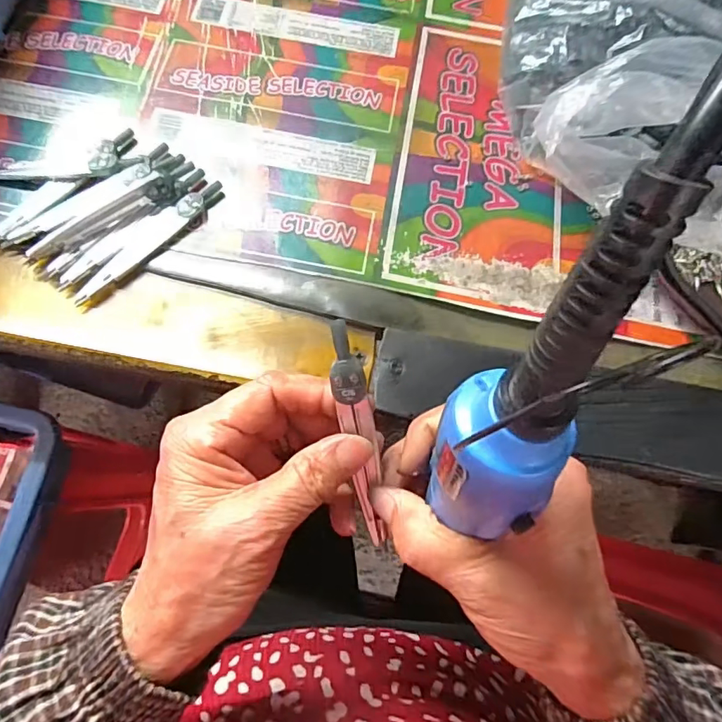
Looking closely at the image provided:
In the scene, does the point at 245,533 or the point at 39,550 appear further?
the point at 39,550

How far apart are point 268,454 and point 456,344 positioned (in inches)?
5.26

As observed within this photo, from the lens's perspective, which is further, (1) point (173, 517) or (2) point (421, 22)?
(2) point (421, 22)

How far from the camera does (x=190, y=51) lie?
0.334 metres

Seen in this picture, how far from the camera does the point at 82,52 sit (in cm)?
32.3

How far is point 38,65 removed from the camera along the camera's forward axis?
0.315m

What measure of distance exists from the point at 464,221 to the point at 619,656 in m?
0.235

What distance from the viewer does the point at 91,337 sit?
10.66 inches

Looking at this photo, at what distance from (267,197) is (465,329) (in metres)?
0.149

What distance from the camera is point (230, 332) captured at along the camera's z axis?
0.914 feet

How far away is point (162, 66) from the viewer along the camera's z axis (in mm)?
329

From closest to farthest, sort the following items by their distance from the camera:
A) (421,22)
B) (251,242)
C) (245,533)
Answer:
(245,533) < (251,242) < (421,22)

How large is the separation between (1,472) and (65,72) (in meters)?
0.317

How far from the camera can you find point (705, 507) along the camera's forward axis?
0.954 m

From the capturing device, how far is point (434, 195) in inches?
12.85

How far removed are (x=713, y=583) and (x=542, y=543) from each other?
52.1cm

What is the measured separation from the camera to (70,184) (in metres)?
0.286

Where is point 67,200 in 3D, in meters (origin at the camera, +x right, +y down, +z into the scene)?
(-0.182, -0.100, 0.282)

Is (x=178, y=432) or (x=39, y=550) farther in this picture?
(x=39, y=550)

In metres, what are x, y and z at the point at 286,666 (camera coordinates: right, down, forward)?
(-0.049, 0.189, 0.319)

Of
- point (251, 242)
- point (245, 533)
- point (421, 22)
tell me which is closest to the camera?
point (245, 533)

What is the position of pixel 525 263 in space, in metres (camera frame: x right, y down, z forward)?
(0.100, -0.062, 0.319)

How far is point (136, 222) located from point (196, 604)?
0.217 metres
